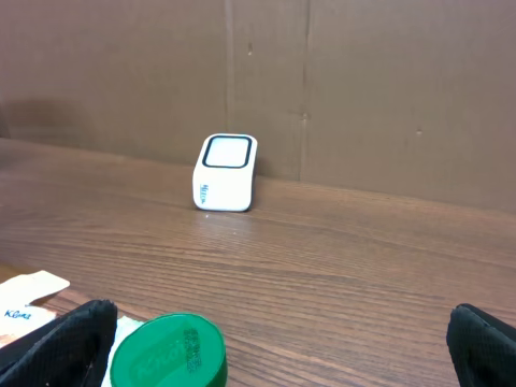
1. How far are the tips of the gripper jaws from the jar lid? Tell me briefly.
approx 14.4 centimeters
